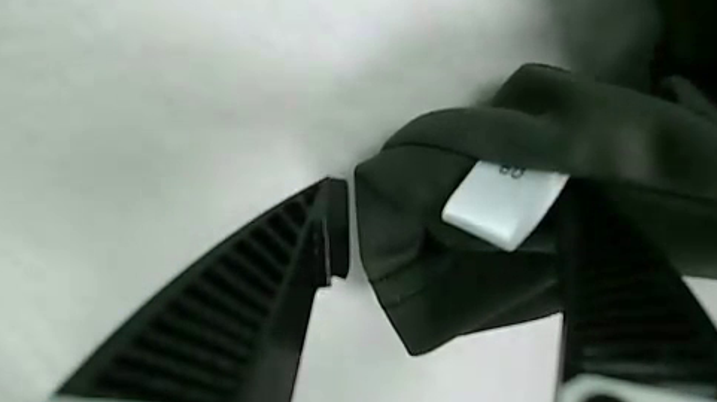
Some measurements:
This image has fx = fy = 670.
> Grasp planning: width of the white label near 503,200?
1.5 centimeters
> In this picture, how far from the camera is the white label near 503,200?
11.6 centimeters
